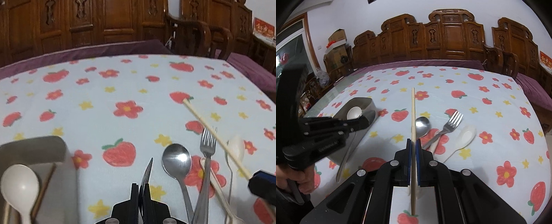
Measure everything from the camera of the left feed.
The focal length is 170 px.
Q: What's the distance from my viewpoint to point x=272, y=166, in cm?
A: approximately 23.0 centimetres
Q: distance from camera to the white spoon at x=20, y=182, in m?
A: approximately 0.171 metres
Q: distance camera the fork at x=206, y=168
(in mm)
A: approximately 219 millimetres
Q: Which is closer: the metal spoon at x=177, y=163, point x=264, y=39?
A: the metal spoon at x=177, y=163
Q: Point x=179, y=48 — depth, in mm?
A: approximately 920 millimetres
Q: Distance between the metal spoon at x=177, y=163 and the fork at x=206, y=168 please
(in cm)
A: approximately 4.7 centimetres
